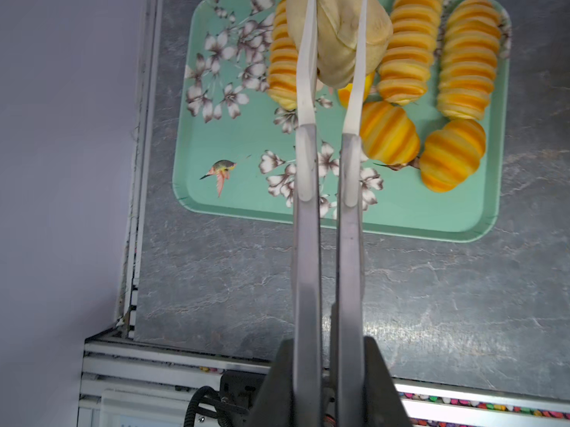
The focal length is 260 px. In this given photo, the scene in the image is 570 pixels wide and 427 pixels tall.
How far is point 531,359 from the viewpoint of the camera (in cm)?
29.4

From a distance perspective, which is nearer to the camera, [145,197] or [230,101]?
[230,101]

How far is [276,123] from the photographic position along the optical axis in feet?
1.254

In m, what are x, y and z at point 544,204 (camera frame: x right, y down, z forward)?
(0.339, -0.010, 0.294)

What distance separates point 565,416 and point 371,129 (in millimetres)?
427

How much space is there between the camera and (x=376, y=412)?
63mm

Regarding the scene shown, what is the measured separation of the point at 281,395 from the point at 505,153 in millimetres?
398

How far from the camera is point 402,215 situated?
1.100 feet

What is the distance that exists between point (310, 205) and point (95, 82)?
477 mm

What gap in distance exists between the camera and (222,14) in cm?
41.0

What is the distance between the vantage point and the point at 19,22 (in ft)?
1.125

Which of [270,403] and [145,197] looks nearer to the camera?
[270,403]

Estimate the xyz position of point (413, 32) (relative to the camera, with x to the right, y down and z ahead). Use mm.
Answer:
(159, -210, 297)

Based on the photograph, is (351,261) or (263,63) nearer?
(351,261)

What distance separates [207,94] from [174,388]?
414 mm

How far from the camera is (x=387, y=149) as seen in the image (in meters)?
0.307

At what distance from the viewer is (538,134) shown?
29.8 cm

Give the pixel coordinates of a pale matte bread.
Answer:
(341, 33)
